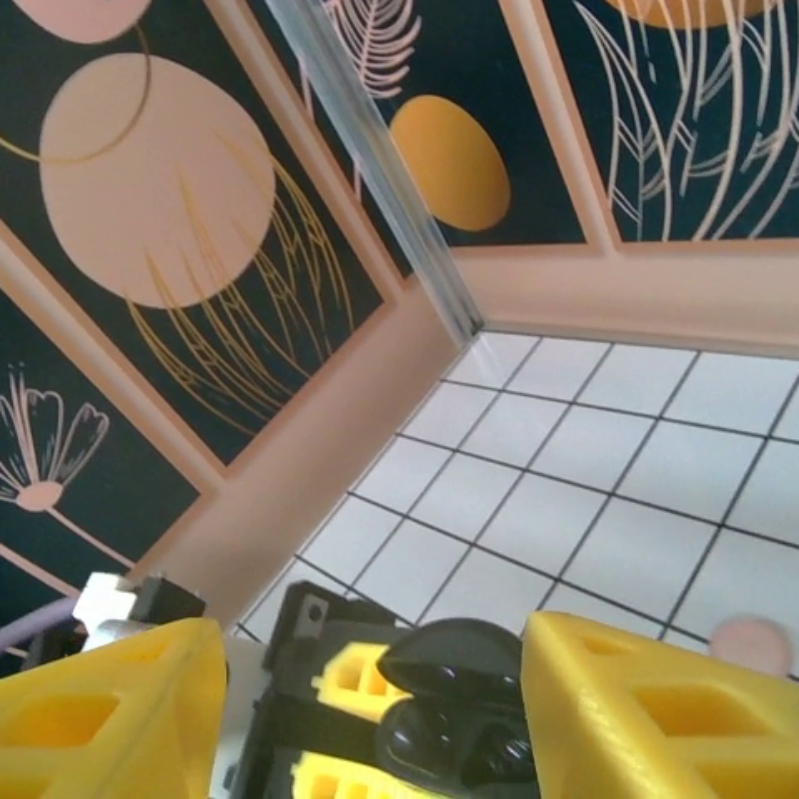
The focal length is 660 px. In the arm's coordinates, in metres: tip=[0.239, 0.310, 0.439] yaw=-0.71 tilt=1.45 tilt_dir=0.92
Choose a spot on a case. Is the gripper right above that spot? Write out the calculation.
Case: pixel (491, 724)
Spot straight below the gripper: below the picture
Offset right in the picture ≈ -0.009 m
Offset up in the picture ≈ 0.032 m
Picture right, in the arm's axes = (cos(yaw), sin(yaw)) = (cos(-0.71), sin(-0.71)) = (0.758, -0.652)
Picture up, in the arm's axes = (-sin(yaw), cos(yaw)) = (0.652, 0.758)
Move = offset right × picture right + offset up × picture up = -0.009 × (0.758, -0.652) + 0.032 × (0.652, 0.758) = (0.014, 0.030) m
Target = tip + move = (0.239, 0.310) + (0.014, 0.030) = (0.253, 0.340) m
Length of the move = √(0.014² + 0.030²) = 0.033 m
Lined up (within 0.02 m)? 0.033 ≥ 0.02, so no
